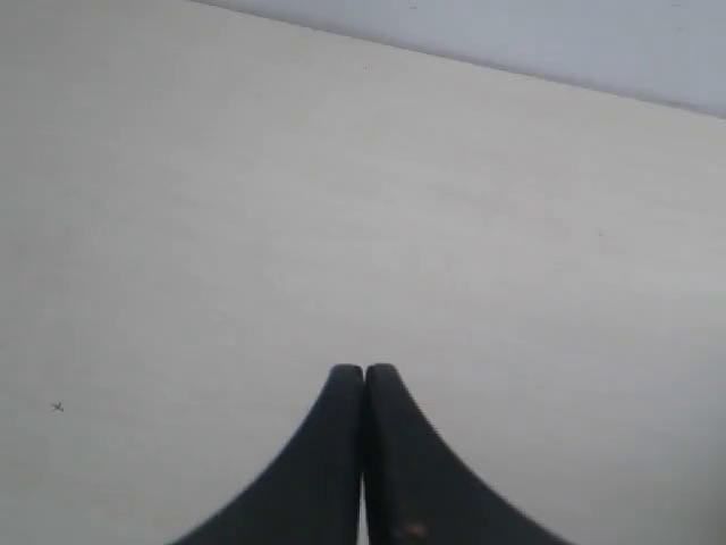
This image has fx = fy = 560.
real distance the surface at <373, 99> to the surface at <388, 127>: 33 millimetres
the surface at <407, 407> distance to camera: 97 millimetres
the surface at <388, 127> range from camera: 500 millimetres
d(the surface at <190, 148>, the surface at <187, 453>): 250 millimetres
